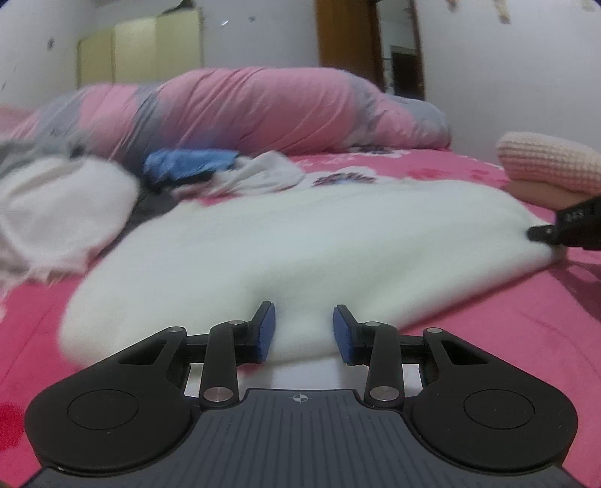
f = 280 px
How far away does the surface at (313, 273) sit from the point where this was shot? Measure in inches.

6.9in.

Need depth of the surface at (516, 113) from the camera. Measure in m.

1.078m.

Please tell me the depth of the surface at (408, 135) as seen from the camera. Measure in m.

0.900m.

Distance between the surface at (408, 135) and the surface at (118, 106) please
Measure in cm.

91.2cm.

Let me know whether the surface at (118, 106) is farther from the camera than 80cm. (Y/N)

N.

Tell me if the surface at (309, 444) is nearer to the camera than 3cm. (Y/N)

N.

